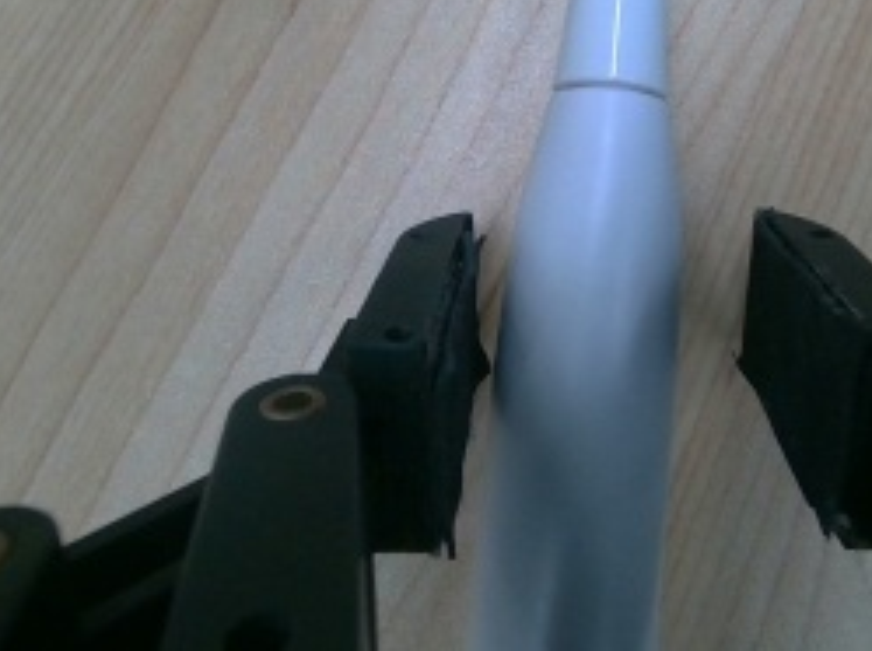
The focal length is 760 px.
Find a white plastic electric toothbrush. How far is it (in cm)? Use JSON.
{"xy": [583, 362], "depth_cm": 8.5}
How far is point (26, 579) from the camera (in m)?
0.052
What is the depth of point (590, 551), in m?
0.084
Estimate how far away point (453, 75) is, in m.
0.117
